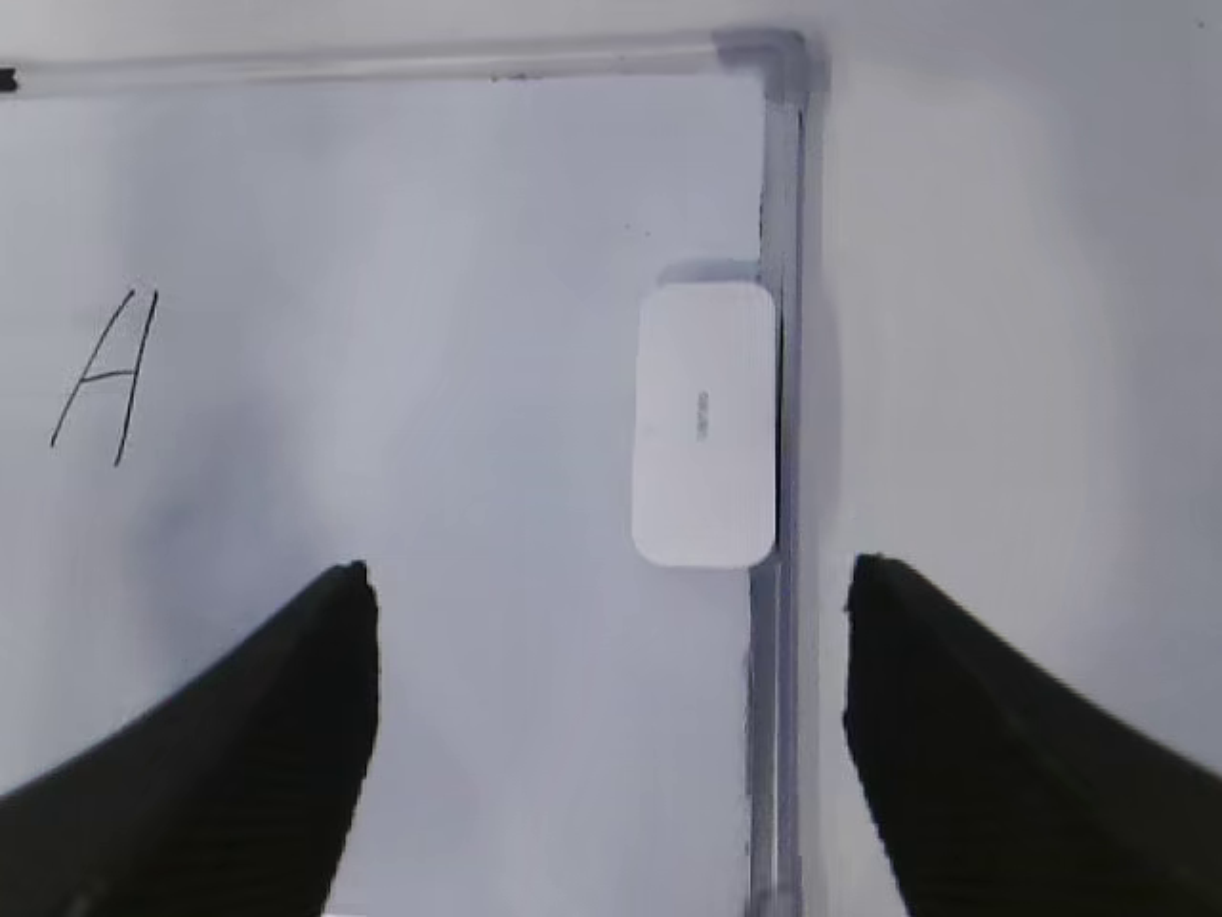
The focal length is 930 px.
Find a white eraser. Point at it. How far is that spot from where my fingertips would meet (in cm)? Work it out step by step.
Where the fingertips would meet: at (606, 620), depth ≈ 12.1 cm
White eraser: at (707, 348), depth ≈ 41.8 cm
Ahead = object depth − fingertip depth = 41.8 − 12.1 = 29.7 cm
Right of the fingertips ≈ 4.2 cm
Down from the fingertips ≈ -5.9 cm
Straight-line distance = √(ahead² + right² + down²) = √(29.7² + 4.2² + (-5.9)²) = 30.6 cm
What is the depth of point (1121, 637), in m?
0.400
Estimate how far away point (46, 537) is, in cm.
49.0
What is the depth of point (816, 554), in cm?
42.8
